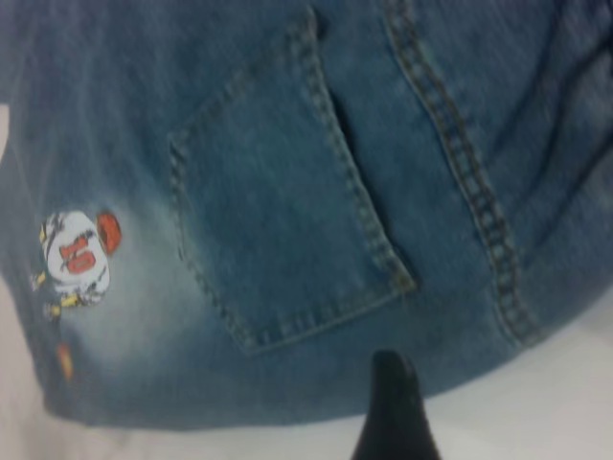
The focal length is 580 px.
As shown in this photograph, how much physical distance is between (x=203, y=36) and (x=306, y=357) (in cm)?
15.0

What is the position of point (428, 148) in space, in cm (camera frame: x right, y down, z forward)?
(4.3, -3.0, 20.0)

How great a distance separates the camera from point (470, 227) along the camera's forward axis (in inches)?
7.73

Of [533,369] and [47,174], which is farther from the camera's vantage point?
[47,174]

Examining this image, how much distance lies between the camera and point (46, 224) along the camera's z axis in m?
0.373

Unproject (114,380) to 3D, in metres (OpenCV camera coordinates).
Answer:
(-0.118, 0.092, 0.371)

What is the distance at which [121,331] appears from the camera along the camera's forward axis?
353mm

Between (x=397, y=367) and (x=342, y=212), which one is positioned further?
(x=342, y=212)

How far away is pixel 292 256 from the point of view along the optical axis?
253 millimetres

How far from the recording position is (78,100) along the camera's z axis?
0.324 m

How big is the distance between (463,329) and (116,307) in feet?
0.716

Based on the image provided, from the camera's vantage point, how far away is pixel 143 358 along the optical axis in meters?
0.344

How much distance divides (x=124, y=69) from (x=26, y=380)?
0.329 metres

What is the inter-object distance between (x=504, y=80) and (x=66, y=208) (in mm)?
272

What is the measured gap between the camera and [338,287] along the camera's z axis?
24.1cm

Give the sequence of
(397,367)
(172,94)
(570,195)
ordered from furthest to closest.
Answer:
(172,94) > (570,195) > (397,367)

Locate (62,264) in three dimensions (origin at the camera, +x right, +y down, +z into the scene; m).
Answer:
(-0.152, 0.019, 0.372)

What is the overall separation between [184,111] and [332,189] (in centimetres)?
9.2

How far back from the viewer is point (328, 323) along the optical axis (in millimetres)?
250

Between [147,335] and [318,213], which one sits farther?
[147,335]

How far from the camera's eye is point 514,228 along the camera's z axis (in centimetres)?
18.9

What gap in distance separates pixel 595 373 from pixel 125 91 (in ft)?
0.796

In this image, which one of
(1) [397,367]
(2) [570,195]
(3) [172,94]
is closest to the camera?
(1) [397,367]
